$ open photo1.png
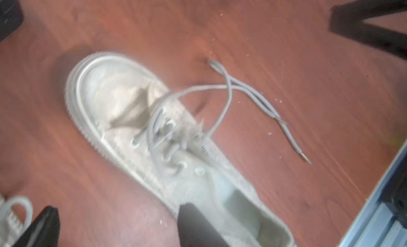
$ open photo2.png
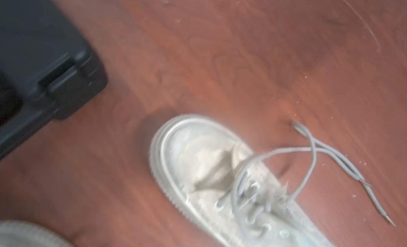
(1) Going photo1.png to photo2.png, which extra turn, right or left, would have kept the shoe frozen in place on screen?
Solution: right
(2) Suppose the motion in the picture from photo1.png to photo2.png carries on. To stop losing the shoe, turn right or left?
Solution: right
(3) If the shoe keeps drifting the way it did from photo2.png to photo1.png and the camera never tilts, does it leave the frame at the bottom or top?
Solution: top
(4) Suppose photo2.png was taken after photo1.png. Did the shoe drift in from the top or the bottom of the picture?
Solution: the top
